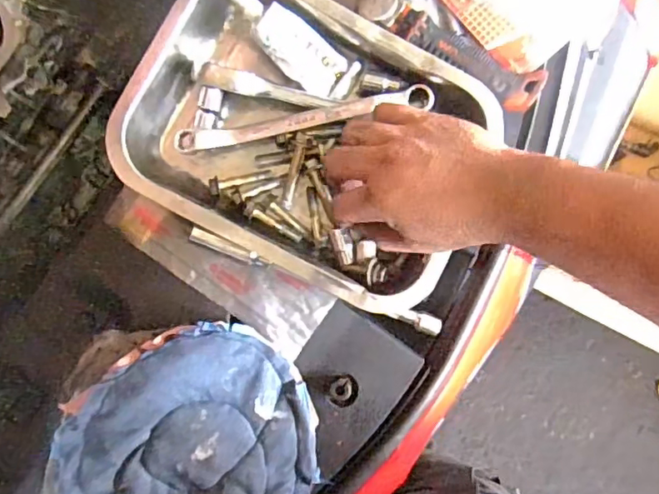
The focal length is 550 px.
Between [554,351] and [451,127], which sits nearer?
[451,127]

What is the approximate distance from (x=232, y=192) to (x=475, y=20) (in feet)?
0.765

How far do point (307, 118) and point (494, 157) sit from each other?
15.1 centimetres

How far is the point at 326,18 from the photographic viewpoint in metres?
0.403

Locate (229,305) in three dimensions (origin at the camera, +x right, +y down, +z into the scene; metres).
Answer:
(-0.077, 0.044, 0.436)

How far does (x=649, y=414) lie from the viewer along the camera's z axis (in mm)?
1227

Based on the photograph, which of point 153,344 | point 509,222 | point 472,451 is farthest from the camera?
point 472,451

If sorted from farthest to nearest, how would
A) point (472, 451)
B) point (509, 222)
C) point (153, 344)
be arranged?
point (472, 451)
point (153, 344)
point (509, 222)

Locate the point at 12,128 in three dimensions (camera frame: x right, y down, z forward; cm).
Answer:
(-35.5, -13.4, 62.3)

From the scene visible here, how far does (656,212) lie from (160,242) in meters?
0.335

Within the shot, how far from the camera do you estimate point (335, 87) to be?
0.421 m

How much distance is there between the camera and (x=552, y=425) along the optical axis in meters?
1.238

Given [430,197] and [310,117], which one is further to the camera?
[310,117]

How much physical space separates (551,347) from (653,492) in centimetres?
35.5

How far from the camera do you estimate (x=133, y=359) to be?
397mm

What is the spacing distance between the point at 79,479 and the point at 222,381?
118 mm

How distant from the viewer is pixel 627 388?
123.3cm

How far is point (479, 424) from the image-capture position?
1243 mm

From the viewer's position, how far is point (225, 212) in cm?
41.8

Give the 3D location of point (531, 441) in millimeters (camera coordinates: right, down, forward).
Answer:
(448, 428, 1237)

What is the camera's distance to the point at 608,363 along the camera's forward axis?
4.064 ft

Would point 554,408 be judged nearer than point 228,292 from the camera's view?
No

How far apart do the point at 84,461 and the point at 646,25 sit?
2.084 feet
